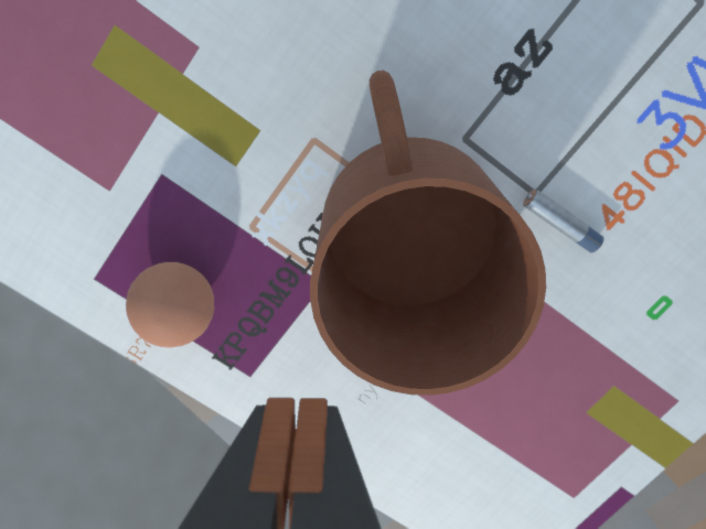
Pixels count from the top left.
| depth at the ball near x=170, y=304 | 303 mm. |
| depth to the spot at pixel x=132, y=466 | 794 mm. |
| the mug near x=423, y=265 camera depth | 333 mm. |
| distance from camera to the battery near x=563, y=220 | 318 mm. |
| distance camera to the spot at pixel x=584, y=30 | 296 mm. |
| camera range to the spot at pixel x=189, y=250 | 336 mm. |
